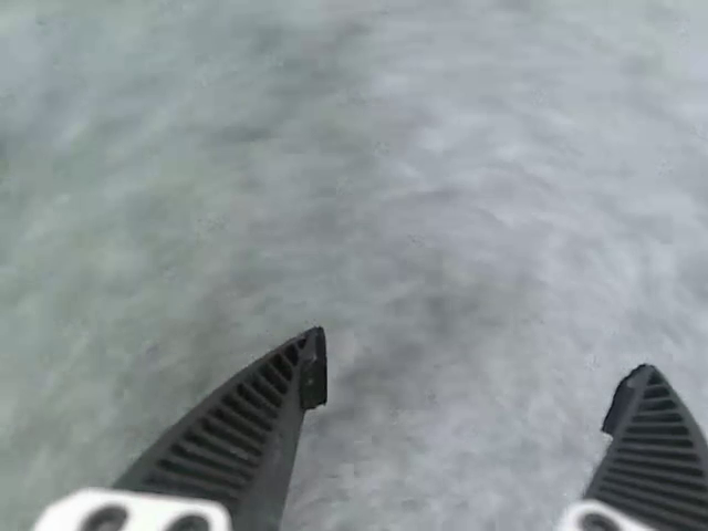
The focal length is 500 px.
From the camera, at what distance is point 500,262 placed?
6.88 inches

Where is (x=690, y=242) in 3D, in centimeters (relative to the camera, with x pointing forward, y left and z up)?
(19.8, -13.5, 0.7)

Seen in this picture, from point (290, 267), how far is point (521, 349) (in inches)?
3.28

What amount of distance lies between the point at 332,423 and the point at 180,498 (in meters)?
0.08

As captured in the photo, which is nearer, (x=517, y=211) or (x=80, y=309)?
(x=80, y=309)

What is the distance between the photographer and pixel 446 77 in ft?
0.60

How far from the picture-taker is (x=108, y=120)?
0.477 ft

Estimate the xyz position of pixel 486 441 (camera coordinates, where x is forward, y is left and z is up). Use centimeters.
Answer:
(16.1, -4.4, -5.8)

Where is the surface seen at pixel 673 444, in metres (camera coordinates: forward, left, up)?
(0.092, -0.060, -0.034)

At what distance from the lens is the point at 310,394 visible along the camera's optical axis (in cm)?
11.4

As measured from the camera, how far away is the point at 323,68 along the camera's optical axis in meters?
0.17

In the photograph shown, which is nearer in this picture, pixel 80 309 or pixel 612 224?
pixel 80 309

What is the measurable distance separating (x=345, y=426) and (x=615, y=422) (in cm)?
7.4

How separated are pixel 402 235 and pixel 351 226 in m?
0.02

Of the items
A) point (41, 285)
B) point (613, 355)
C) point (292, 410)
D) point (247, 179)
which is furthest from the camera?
point (613, 355)

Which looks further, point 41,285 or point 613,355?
point 613,355

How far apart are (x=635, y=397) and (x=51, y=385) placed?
0.14 metres

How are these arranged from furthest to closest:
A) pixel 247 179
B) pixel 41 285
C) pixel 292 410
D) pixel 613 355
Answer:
1. pixel 613 355
2. pixel 247 179
3. pixel 41 285
4. pixel 292 410

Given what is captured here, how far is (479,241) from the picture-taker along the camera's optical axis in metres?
0.17

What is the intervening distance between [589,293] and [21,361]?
179 millimetres

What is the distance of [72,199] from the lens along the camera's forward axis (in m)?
0.14

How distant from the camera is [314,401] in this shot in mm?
116

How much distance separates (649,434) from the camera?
9.6 cm
